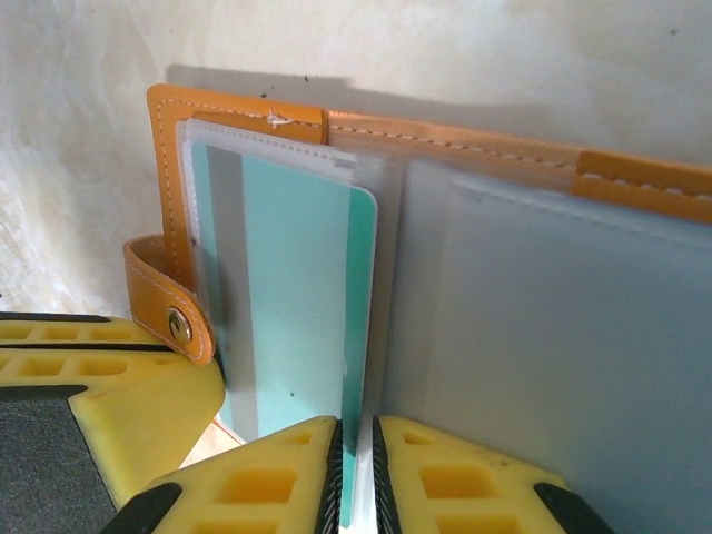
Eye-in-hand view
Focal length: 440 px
From the fingertips, how would one move along the gripper's axes to arrive at the teal credit card @ (295, 289)?
Left by 1.3 cm; up by 2.9 cm; forward by 1.2 cm
how much distance between gripper fingers and the frosted sleeves @ (556, 335)
~4.9 cm
